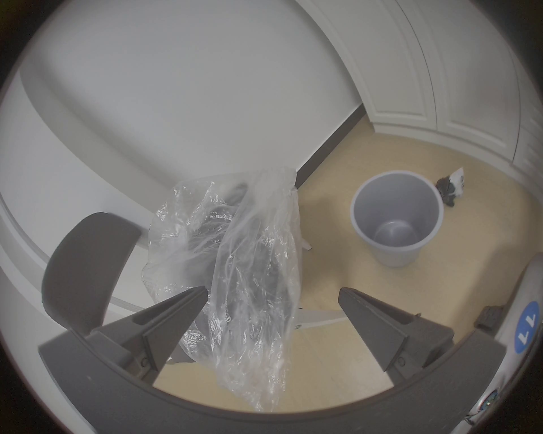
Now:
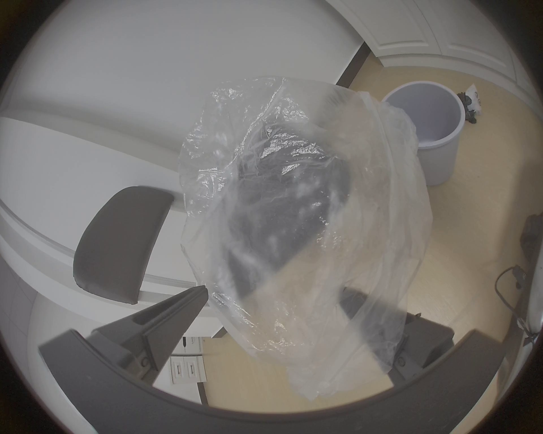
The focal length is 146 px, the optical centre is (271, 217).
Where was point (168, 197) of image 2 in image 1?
[136, 232]
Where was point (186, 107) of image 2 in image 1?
[175, 135]
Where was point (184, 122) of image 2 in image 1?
[170, 150]
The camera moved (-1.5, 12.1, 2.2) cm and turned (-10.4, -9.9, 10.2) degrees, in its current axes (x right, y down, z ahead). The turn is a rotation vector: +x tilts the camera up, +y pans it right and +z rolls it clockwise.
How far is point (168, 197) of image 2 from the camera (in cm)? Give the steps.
Match in image 1: (136, 232)
Lens distortion: too large to triangulate
Estimated depth: about 44.1 cm
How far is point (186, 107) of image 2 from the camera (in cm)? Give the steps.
Match in image 1: (175, 135)
Lens distortion: too large to triangulate
Estimated depth: about 51.9 cm
